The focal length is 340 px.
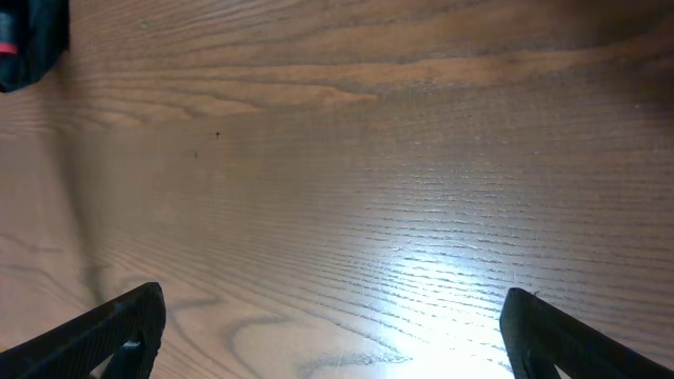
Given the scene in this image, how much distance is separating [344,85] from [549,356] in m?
0.204

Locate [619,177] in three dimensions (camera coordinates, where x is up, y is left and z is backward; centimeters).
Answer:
(0.5, -14.2, -16.8)

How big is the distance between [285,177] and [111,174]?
28.5 centimetres

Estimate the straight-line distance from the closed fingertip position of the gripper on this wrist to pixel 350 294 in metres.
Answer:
0.172

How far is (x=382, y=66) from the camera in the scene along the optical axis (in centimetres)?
22.7

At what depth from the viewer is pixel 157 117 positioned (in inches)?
14.39

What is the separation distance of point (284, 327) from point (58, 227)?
1.511 ft

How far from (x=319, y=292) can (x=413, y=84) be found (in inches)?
6.76

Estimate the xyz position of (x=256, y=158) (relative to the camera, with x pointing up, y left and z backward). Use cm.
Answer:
(2.5, 6.7, -29.5)

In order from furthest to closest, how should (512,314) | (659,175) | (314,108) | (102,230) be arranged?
(102,230) → (314,108) → (659,175) → (512,314)

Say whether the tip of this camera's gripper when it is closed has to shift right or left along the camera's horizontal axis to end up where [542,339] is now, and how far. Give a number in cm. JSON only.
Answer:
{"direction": "right", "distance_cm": 4.8}

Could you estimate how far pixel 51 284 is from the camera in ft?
1.886

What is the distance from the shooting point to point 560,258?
185 mm

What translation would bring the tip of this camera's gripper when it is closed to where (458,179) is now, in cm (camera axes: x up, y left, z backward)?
(4.0, -7.7, -11.4)

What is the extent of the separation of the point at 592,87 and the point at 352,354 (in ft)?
0.766

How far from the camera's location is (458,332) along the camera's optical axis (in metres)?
0.219

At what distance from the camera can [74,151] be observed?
0.477m

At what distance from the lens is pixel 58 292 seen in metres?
0.562

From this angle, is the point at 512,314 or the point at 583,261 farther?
the point at 583,261

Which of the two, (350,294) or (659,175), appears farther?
(350,294)

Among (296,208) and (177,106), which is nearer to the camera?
(296,208)

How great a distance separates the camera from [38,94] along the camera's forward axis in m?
0.521

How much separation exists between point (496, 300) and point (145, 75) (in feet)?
1.287

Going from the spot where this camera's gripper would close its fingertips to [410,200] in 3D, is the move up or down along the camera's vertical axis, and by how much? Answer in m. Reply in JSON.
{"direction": "up", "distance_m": 0.026}

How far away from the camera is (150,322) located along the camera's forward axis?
89 mm

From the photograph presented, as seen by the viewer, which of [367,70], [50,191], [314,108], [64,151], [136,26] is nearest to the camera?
[367,70]

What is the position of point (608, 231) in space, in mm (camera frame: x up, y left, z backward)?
(-22, -140, -173)
